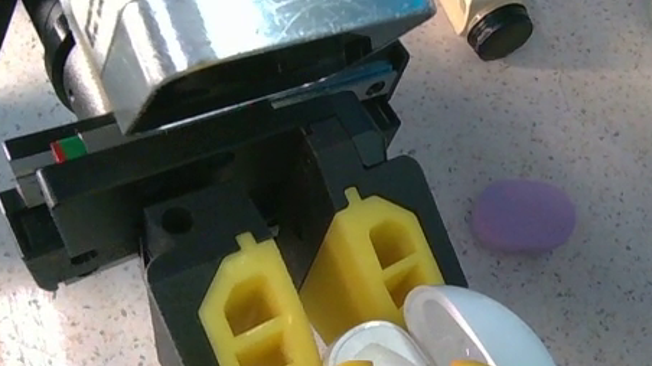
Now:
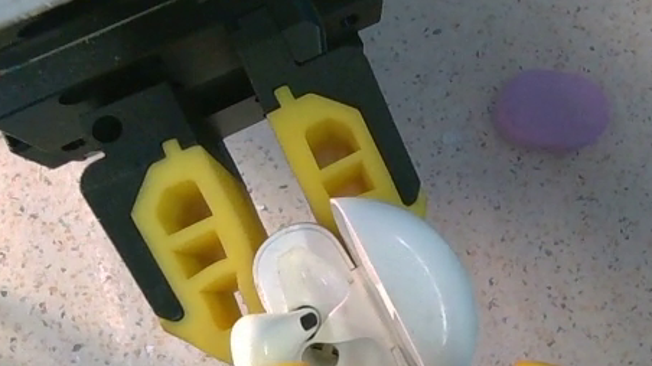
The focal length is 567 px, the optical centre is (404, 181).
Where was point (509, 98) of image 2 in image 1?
[485, 208]
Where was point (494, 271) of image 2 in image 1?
out of view
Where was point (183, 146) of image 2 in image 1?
moved
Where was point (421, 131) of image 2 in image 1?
hidden
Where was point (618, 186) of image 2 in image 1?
[591, 281]
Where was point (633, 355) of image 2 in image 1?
out of view
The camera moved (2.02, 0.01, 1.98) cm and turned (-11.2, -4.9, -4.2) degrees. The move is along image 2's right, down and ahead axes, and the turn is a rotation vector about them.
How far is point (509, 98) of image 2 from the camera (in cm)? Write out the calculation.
Match in image 1: (485, 208)
Lens distortion: small
Without the rotation = (485, 208) rotated by (11.2, 4.9, 4.2) degrees = (538, 104)
Shift in x = 538 - 509 = 29 px
Pixels from centre = 538 - 404 = 134 px
Depth = (focal length * move right - pixels from centre * move ahead) / shift = (567 * 2.02 - 134 * 1.98) / 29 = (1145.34 - 265.32) / 29 = 880.02 / 29 = 30.3 cm
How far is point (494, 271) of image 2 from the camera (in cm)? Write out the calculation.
Match in image 1: out of view, so can't triangulate
Depth ~ 30.5 cm
